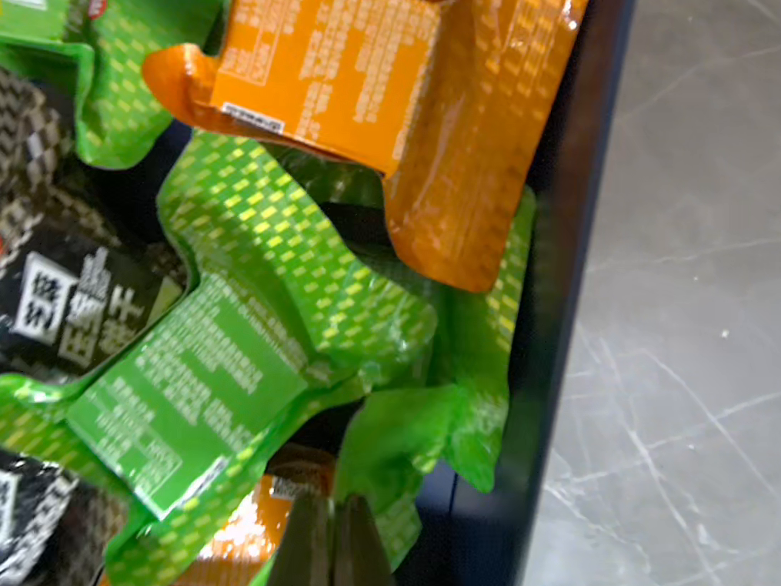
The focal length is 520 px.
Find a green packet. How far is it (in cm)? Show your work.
Location: (292, 330)
Edge pixels: (96, 482), (334, 229)
Span in pixels = √((334 - 96)² + (482 - 229)²) = 347 px
True span ≈ 7.4 cm
Depth = focal length · true span / span in pixels = 520 · 7.4 / 347 = 11.1 cm
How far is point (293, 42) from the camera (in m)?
0.11
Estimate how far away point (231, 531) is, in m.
0.13
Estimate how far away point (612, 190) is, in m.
0.14
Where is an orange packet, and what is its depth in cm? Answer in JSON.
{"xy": [394, 71], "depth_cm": 10.7}
